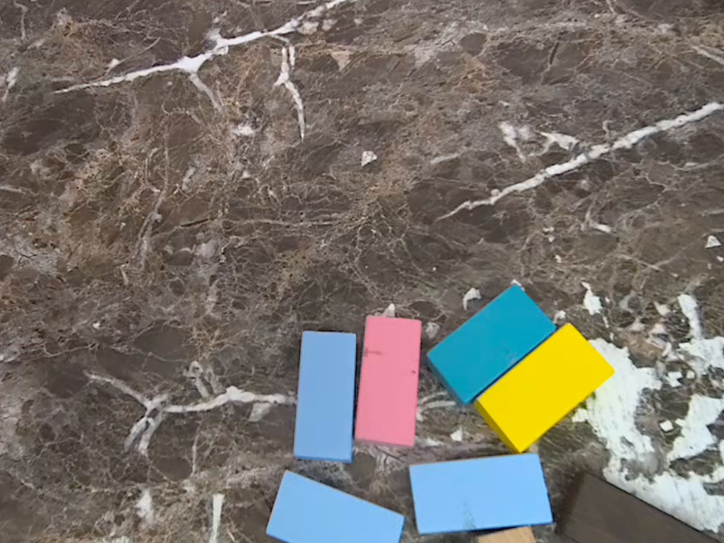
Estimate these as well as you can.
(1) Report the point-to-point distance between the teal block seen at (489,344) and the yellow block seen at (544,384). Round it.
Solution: approx. 3 cm
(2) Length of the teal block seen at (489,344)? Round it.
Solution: approx. 6 cm
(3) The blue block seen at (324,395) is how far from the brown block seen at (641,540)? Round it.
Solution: approx. 15 cm
